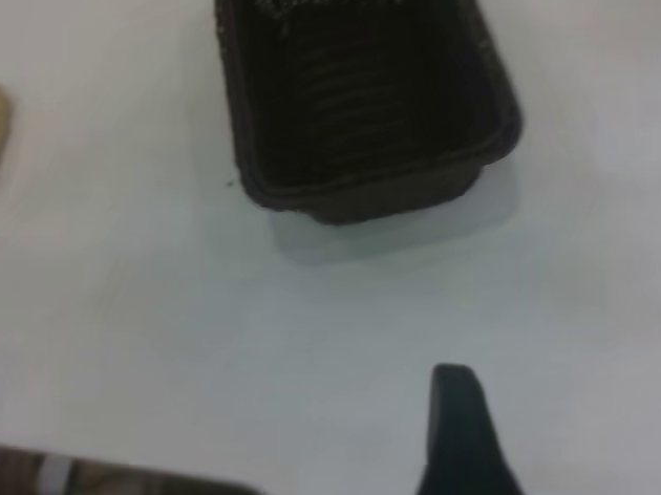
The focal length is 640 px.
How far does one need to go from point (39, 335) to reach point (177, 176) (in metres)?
0.173

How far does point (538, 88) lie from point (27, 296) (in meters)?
0.464

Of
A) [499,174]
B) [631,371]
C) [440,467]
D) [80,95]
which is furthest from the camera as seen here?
[80,95]

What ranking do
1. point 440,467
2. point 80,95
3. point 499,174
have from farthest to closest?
point 80,95, point 499,174, point 440,467

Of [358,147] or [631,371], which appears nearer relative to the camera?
[631,371]

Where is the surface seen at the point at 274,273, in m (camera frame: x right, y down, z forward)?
(-0.045, 0.021, 0.507)

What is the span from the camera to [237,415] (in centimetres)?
46.0

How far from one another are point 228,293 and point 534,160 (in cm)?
26.8

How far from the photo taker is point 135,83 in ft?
2.037

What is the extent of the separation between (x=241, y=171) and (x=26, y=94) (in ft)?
1.081

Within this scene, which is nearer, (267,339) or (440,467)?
(440,467)

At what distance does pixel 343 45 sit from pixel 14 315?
0.368m

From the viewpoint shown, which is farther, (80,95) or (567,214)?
(80,95)

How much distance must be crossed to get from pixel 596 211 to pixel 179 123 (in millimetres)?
366

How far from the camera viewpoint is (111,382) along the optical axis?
486mm

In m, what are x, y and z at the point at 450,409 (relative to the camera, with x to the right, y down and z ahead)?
(0.020, 0.027, 0.106)

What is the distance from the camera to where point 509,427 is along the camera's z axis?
429mm

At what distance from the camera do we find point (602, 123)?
527 millimetres

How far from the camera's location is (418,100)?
0.549 m

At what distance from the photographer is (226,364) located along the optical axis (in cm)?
47.8

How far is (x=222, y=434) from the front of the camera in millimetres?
455

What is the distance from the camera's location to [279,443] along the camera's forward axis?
0.446m

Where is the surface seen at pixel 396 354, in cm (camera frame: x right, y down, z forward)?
(4.7, 7.8, 46.2)
